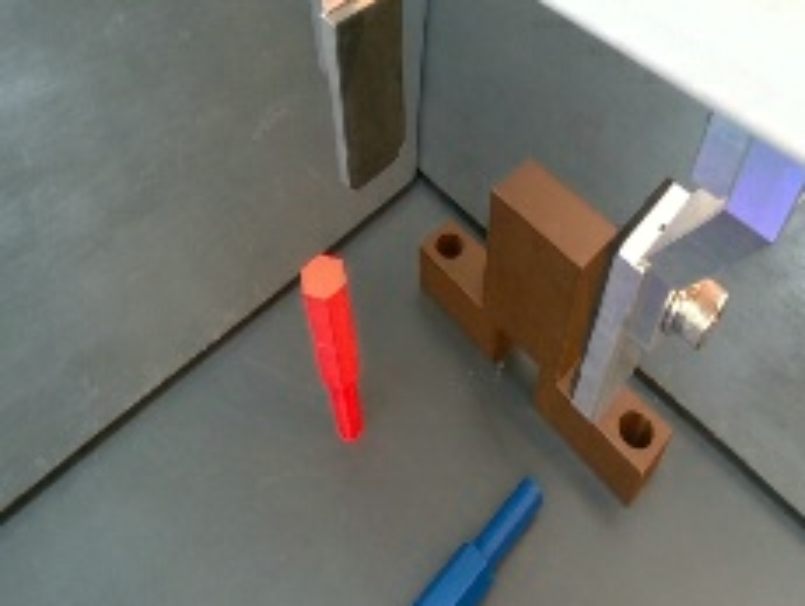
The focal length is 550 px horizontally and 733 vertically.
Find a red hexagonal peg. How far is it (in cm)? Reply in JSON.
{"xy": [334, 345], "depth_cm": 27.3}
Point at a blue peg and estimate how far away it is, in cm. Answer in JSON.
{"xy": [467, 583], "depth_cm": 27.3}
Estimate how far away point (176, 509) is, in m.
0.31
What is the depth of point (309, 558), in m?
0.30
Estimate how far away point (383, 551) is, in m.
0.30
